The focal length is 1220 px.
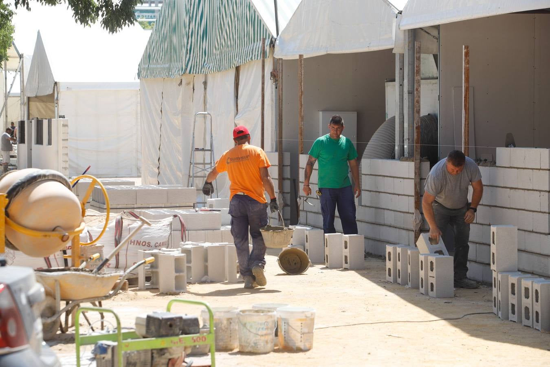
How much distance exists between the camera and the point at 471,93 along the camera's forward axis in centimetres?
1733

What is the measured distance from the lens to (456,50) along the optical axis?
1693 cm

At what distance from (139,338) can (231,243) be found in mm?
8090

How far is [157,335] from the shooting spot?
7.36 meters

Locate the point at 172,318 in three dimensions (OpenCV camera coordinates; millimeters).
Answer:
(-616, 815, 7387)

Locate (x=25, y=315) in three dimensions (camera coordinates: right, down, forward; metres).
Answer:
(-1.07, 0.56, 5.23)

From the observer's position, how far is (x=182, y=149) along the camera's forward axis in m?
31.0

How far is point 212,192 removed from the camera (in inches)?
631

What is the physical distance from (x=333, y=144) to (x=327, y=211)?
0.94 m

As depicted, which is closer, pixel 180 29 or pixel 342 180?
pixel 342 180

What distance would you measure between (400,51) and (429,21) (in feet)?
6.50

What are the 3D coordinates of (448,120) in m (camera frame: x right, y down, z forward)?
(2.40, -0.88, 16.93)

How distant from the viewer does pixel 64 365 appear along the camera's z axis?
8.38 metres

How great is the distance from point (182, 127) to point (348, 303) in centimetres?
1926

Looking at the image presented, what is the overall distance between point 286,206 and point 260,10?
3719 mm

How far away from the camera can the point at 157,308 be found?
38.5ft

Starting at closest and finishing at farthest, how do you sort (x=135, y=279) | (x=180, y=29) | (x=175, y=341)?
(x=175, y=341), (x=135, y=279), (x=180, y=29)

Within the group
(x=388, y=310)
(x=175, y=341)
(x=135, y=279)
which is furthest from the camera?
(x=135, y=279)

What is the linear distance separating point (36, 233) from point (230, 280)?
197 inches

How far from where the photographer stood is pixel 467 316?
1131 centimetres

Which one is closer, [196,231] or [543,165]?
[543,165]

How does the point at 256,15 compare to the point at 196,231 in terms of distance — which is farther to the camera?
the point at 256,15

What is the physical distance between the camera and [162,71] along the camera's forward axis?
107 ft
